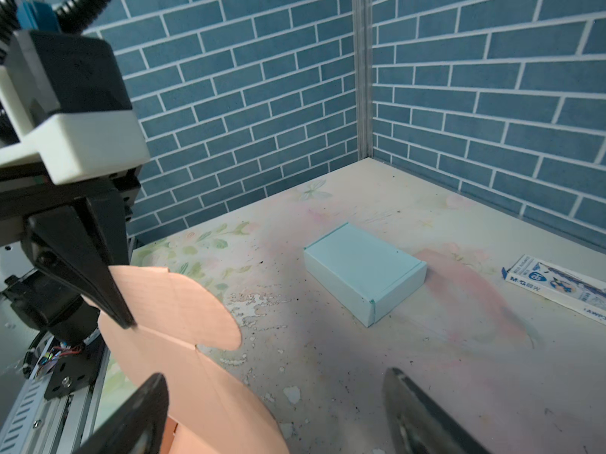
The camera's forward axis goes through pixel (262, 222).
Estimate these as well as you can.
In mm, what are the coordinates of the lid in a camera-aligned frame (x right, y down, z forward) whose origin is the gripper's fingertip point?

(-45, -15, 32)

